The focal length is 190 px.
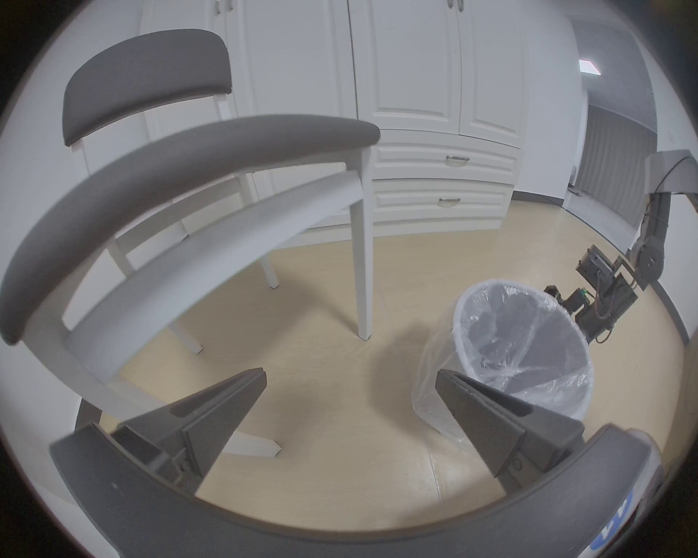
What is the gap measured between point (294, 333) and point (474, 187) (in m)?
0.935

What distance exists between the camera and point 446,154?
1.959ft

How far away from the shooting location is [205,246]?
0.335 ft

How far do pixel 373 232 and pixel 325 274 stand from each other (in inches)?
12.82

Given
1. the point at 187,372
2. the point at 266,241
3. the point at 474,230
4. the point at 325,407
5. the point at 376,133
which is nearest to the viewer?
the point at 266,241

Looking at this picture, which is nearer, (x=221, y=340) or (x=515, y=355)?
(x=515, y=355)

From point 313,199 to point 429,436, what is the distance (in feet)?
1.442

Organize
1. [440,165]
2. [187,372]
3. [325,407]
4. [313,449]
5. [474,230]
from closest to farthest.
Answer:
[313,449] < [325,407] < [187,372] < [440,165] < [474,230]

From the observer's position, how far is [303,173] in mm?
622

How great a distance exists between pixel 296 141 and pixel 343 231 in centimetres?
72.4

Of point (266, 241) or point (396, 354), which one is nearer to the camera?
point (266, 241)

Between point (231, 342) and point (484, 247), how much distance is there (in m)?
1.048

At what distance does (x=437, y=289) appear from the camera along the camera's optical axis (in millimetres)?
575

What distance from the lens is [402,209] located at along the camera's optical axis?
761 mm

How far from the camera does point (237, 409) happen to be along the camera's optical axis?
0.065m

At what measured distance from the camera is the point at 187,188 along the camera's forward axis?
0.220ft

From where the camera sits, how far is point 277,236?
14.9 cm

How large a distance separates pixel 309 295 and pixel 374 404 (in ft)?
1.236

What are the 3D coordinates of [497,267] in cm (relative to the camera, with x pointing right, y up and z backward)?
(60.1, 5.1, -63.4)

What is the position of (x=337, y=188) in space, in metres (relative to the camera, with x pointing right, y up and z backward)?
(-0.011, 0.100, -0.193)

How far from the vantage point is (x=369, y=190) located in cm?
23.8

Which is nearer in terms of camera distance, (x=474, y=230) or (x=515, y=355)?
(x=515, y=355)

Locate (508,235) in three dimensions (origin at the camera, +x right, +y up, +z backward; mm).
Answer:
(878, 248, -824)
